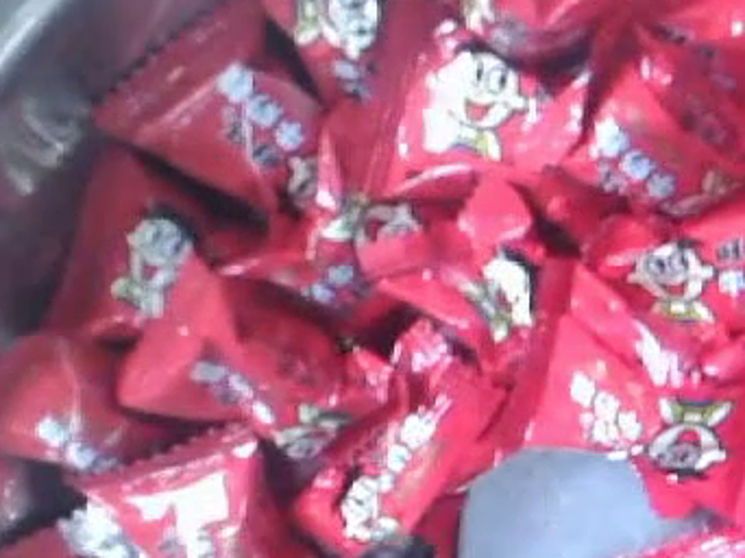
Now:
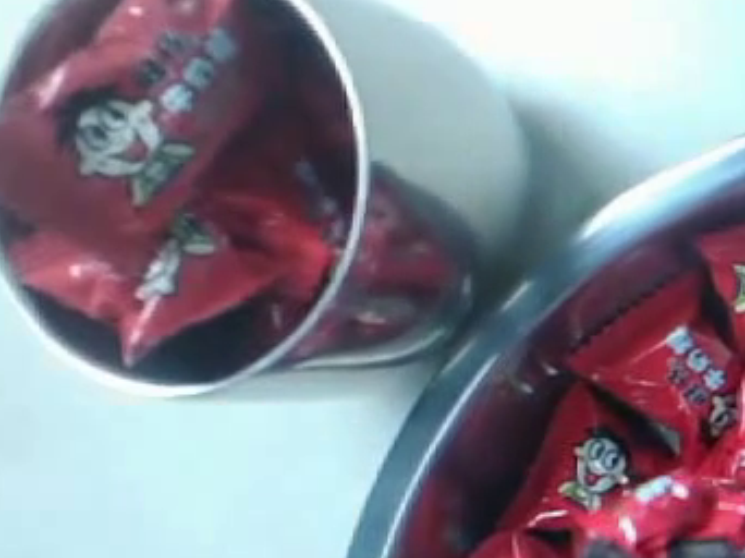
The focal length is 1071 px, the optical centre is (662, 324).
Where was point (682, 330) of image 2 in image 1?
[237, 70]
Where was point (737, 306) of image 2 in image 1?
[299, 35]
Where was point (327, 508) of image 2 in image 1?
out of view
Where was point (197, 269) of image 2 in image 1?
out of view
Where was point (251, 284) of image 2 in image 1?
out of view
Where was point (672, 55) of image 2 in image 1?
out of view
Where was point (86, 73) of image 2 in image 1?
out of view
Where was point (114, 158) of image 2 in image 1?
out of view
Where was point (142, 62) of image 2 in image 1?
out of view
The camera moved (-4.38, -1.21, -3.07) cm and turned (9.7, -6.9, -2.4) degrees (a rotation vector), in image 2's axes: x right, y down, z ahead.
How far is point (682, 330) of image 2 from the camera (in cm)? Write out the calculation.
Match in image 1: (237, 70)
Lens distortion: small
With the camera's turn undone = (237, 70) rotated by (-9.7, 6.9, 2.4) degrees = (396, 248)
Disparity in x = 396 - 682 = -286 px
Pixels from centre = 396 - 662 = -266 px
Depth = (focal length * move right - pixels from centre * move ahead) / disparity = (1071 * (-4.38) - (-266) * (-3.07)) / (-286) = (-4690.98 - 816.62) / (-286) = -5507.6 / (-286) = 19.3 cm
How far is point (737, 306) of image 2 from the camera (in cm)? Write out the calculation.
Match in image 1: (299, 35)
Lens distortion: small
With the camera's turn undone = (299, 35) rotated by (-9.7, 6.9, 2.4) degrees = (455, 218)
Disparity in x = 455 - 737 = -282 px
Pixels from centre = 455 - 662 = -207 px
Depth = (focal length * move right - pixels from centre * move ahead) / disparity = (1071 * (-4.38) - (-207) * (-3.07)) / (-282) = (-4690.98 - 635.49) / (-282) = -5326.47 / (-282) = 18.9 cm
